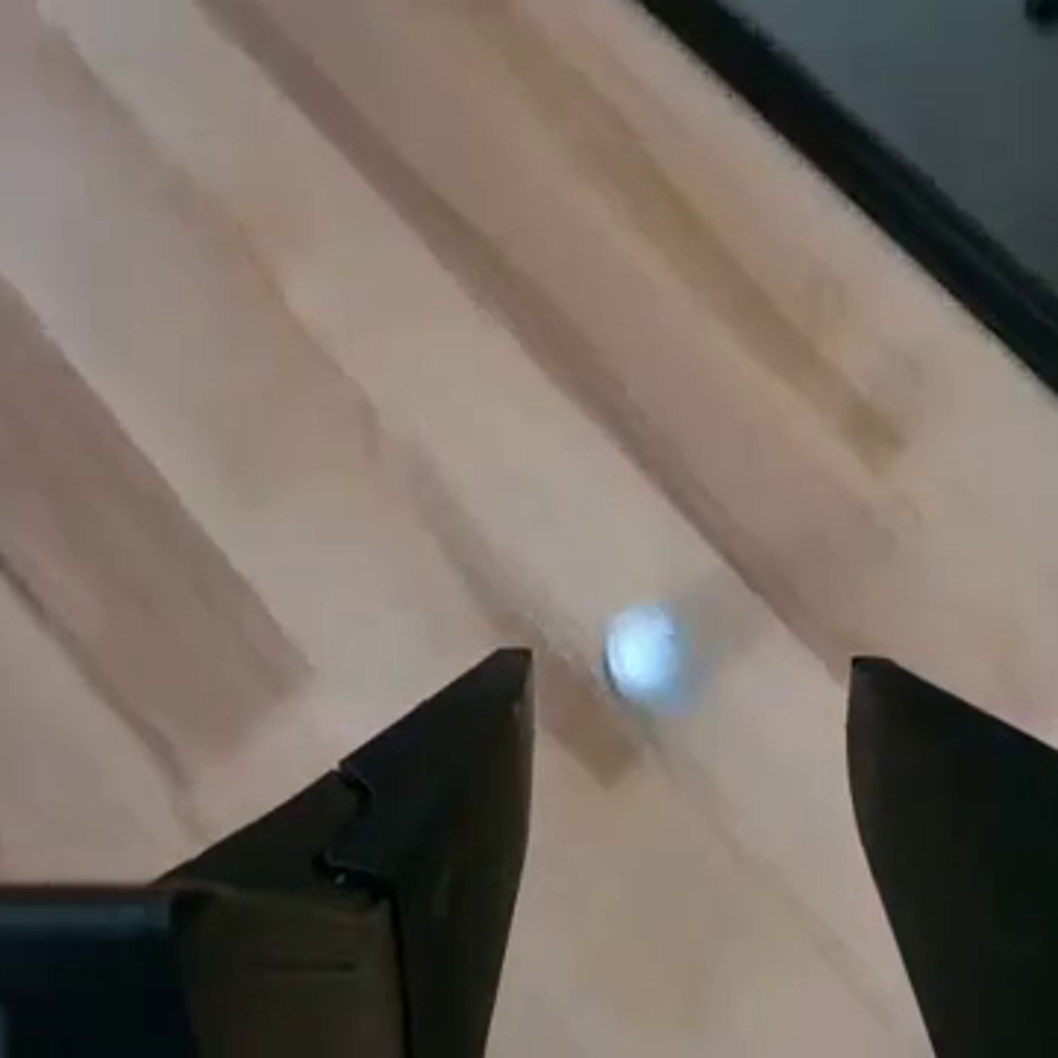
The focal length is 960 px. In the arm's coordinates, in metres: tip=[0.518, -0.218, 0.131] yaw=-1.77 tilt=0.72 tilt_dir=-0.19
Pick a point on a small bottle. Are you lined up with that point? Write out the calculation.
Small bottle: pixel (642, 653)
Going straight down, the gripper lands at: (677, 801)
Error right in the picture ≈ -0.008 m
Error up in the picture ≈ 0.023 m
Picture right, in the arm's axes = (cos(yaw), sin(yaw)) = (cos(-1.77), sin(-1.77)) = (-0.198, -0.980)
Picture up, in the arm's axes = (-sin(yaw), cos(yaw)) = (0.980, -0.198)
Move = error right × picture right + error up × picture up = -0.008 × (-0.198, -0.980) + 0.023 × (0.980, -0.198) = (0.024, 0.003) m
Goal = tip + move = (0.518, -0.218) + (0.024, 0.003) = (0.542, -0.215) m
Distance to move = √(0.024² + 0.003²) = 0.024 m
Lined up (within 0.02 m)? 0.024 ≥ 0.02, so no
